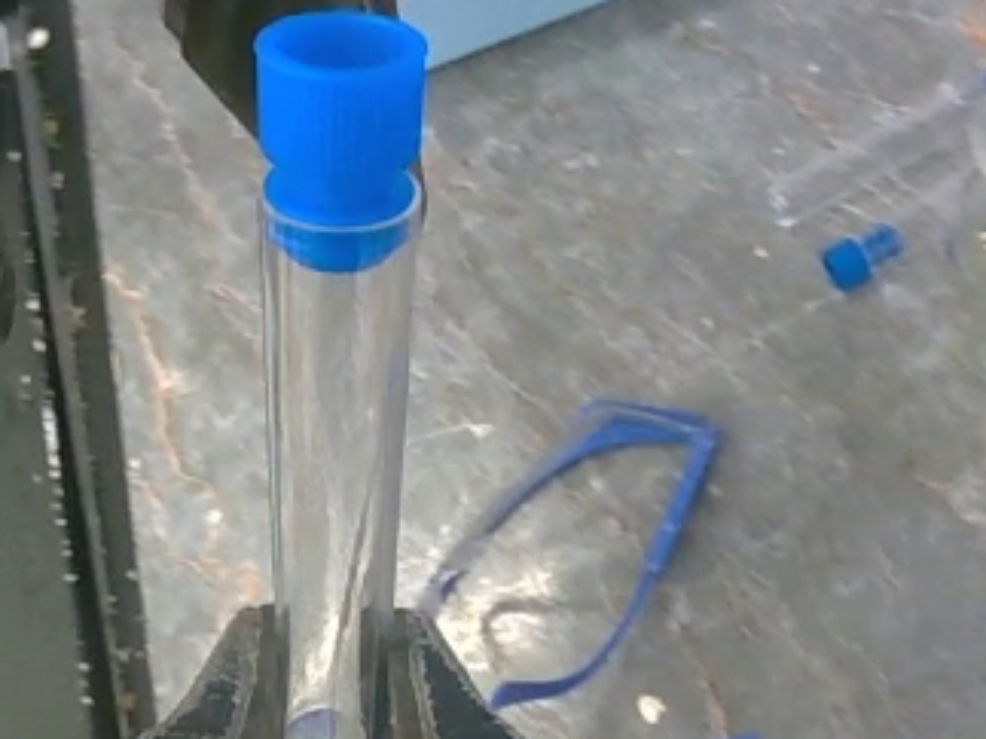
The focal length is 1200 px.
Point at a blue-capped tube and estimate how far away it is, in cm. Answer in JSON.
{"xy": [343, 74], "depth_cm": 8.3}
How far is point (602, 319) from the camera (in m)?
0.360
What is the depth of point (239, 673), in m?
0.120
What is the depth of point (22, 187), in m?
0.484
